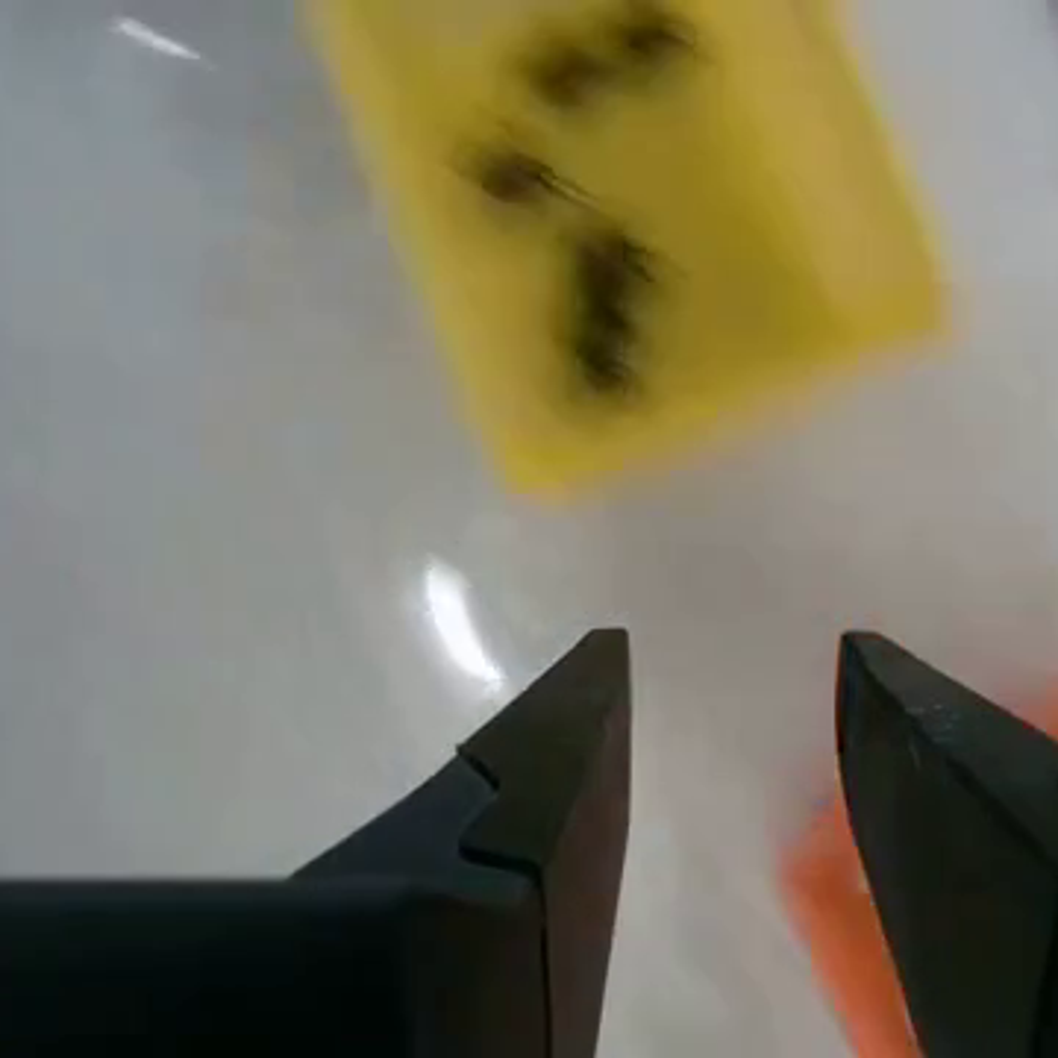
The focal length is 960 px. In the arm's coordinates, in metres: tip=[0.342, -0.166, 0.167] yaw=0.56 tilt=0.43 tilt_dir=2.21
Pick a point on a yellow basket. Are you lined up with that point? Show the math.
Yellow basket: at (568, 121)
Spot straight below the gripper: (720, 630)
Gap right in the picture ≈ -0.043 m
Gap up in the picture ≈ 0.145 m
Picture right, in the arm's axes = (cos(yaw), sin(yaw)) = (cos(0.56), sin(0.56)) = (0.847, 0.531)
Picture up, in the arm's axes = (-sin(yaw), cos(yaw)) = (-0.531, 0.847)
Move = gap right × picture right + gap up × picture up = -0.043 × (0.847, 0.531) + 0.145 × (-0.531, 0.847) = (-0.113, 0.100) m
Goal = tip + move = (0.342, -0.166) + (-0.113, 0.100) = (0.229, -0.066) m
Length of the move = √((-0.113)² + 0.100²) = 0.151 m
Lined up (within 0.02 m)? 0.151 ≥ 0.02, so no
